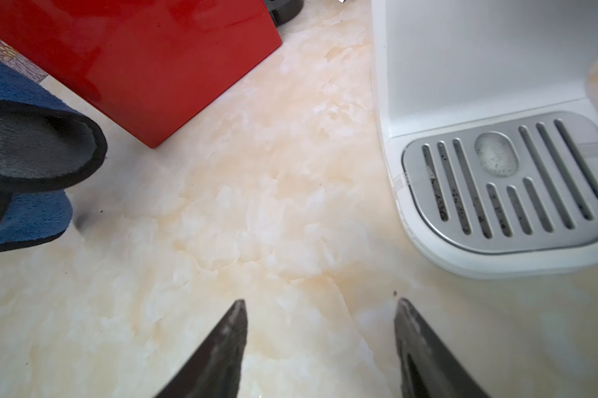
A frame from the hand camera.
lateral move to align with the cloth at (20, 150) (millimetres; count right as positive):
-183
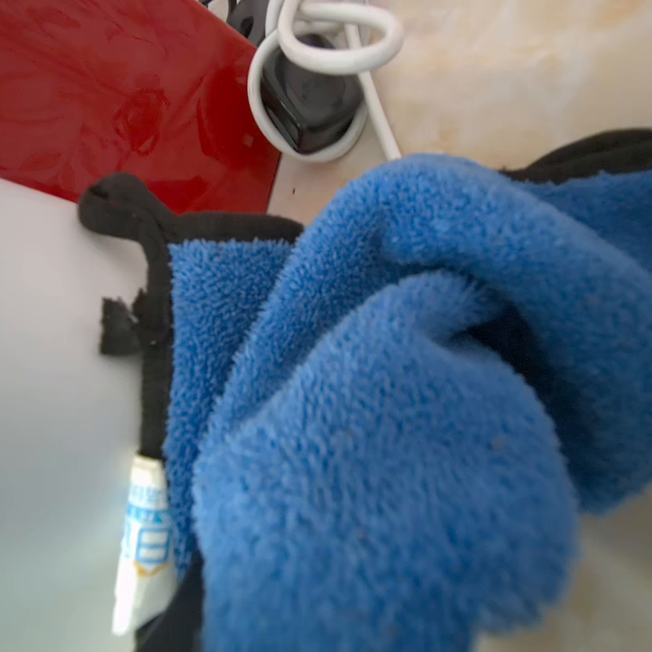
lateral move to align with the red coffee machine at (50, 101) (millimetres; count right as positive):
-107
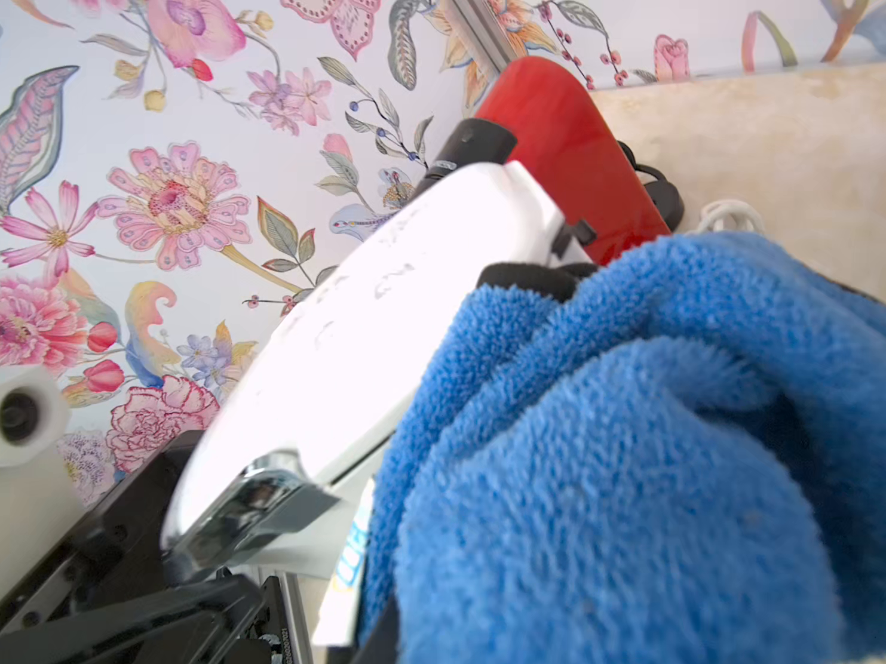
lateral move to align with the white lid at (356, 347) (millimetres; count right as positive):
-44
